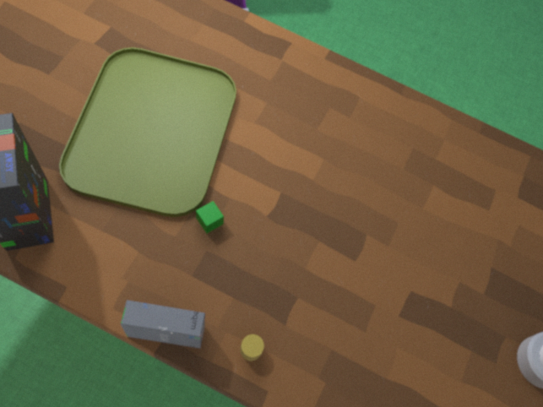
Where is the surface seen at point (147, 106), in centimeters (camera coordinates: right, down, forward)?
(-18.4, -14.3, 87.1)

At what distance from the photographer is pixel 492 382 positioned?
0.755 metres

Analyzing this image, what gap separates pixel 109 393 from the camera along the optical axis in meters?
1.592

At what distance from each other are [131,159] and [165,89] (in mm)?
129

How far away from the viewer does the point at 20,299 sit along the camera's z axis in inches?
65.88

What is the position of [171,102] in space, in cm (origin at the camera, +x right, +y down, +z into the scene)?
(-14.9, -15.1, 87.9)

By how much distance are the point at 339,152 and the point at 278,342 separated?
0.299 meters

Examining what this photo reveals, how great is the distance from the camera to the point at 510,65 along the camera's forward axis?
223.7 centimetres

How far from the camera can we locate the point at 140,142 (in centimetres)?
84.5

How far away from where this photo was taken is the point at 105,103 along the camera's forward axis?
86.6cm

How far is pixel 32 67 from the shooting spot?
0.882 meters

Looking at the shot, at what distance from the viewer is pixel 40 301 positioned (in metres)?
1.676

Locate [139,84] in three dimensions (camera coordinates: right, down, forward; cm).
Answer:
(-19.8, -17.9, 88.6)

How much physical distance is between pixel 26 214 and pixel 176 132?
0.255 metres

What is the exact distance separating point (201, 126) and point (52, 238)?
0.856 ft

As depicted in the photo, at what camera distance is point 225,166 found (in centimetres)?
84.6

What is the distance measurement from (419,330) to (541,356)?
0.503ft
